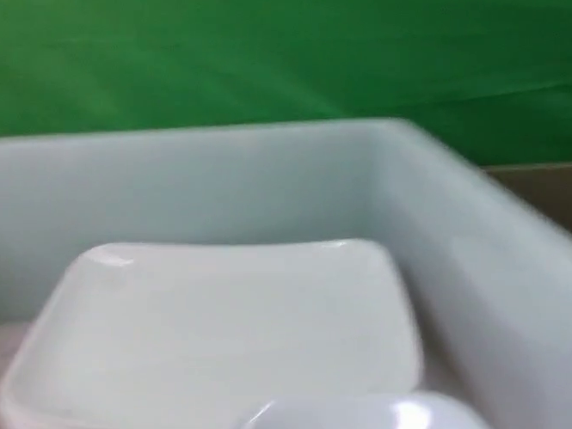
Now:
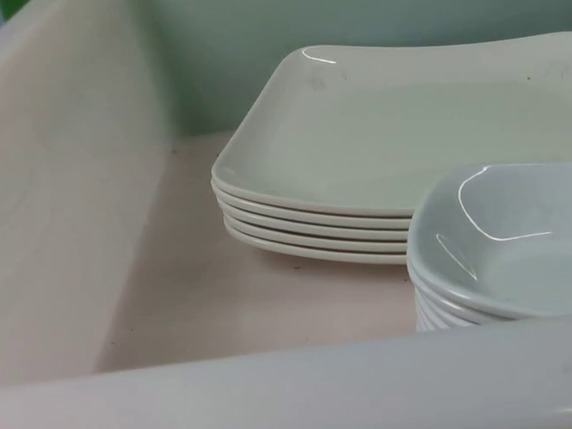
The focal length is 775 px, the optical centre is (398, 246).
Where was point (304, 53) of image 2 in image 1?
[100, 252]
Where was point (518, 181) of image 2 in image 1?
[311, 415]
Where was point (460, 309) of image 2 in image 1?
out of view
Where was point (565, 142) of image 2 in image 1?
[355, 348]
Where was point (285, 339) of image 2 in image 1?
out of view
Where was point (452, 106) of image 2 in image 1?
[251, 307]
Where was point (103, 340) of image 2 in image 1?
out of view
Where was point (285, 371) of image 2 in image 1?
out of view
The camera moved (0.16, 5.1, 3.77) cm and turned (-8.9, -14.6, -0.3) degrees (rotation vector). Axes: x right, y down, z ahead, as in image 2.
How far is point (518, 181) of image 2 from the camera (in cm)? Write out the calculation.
In image 1: (311, 415)
Lens distortion: small
Corrected for the turn = (311, 415) rotated by (8.9, 14.6, 0.3) degrees = (509, 292)
Shift in y = 292 - 181 = 111 px
Pixels from centre = 292 - 246 = 46 px
Depth = (focal length * move down - pixels from centre * move ahead) / shift = (775 * 5.1 - 46 * 3.77) / 111 = (3952.5 - 173.42) / 111 = 3779.08 / 111 = 34.0 cm
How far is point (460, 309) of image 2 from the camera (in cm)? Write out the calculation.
In image 1: out of view, so can't triangulate
Depth by eye: about 27.0 cm
